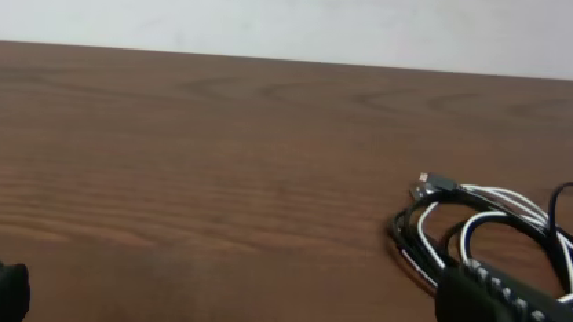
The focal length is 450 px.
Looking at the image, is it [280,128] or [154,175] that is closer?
[154,175]

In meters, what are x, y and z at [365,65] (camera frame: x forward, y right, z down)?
(0.614, 0.106, -0.130)

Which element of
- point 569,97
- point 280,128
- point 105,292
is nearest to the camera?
point 105,292

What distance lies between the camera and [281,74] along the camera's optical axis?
560 millimetres

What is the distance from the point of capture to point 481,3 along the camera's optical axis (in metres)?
0.581

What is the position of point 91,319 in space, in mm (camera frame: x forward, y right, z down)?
(260, -116, 94)

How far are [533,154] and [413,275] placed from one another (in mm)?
240

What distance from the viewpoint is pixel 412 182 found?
0.415 metres

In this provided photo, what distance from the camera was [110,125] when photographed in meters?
0.425

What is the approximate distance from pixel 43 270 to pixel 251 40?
390 millimetres

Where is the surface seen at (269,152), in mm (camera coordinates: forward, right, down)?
(423, -17, -9)

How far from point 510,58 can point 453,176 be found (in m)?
0.294

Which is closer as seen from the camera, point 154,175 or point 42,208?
point 42,208

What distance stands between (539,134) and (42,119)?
52.8 centimetres

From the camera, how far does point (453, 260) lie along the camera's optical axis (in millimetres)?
330

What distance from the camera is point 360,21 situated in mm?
576

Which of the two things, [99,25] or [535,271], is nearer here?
[535,271]

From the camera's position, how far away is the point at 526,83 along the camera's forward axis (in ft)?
2.084

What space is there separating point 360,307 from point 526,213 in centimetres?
18.1

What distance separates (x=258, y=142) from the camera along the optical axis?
0.433 metres

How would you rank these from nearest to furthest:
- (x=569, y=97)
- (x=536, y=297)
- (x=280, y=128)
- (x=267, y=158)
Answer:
(x=536, y=297) < (x=267, y=158) < (x=280, y=128) < (x=569, y=97)

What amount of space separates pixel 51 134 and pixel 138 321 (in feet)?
0.738

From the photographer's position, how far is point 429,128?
500mm
